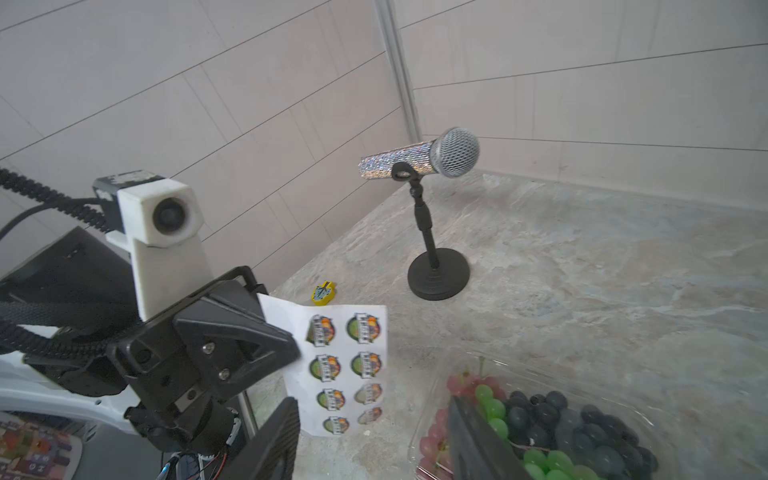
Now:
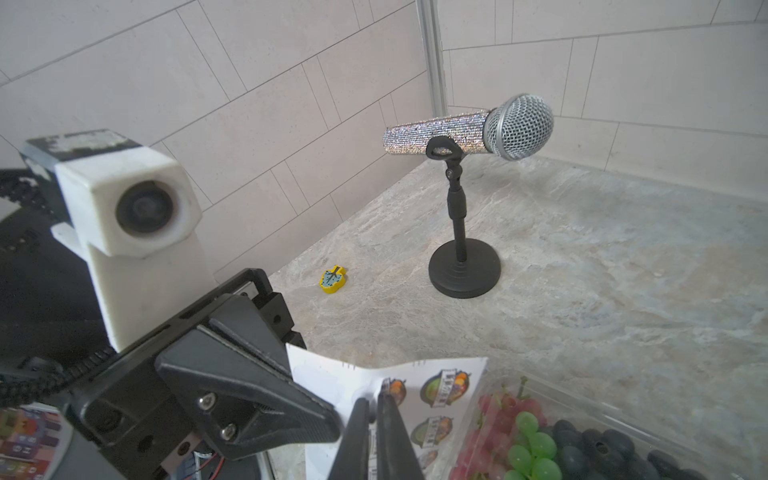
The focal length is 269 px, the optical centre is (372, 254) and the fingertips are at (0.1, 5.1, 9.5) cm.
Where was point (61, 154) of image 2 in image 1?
[119, 184]
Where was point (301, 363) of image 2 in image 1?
[268, 306]
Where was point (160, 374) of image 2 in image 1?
[176, 328]
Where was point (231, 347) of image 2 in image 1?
[224, 308]
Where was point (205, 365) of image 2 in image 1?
[207, 318]
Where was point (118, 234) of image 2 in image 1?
[153, 230]
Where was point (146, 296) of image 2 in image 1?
[166, 279]
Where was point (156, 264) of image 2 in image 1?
[172, 256]
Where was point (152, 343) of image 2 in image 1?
[170, 311]
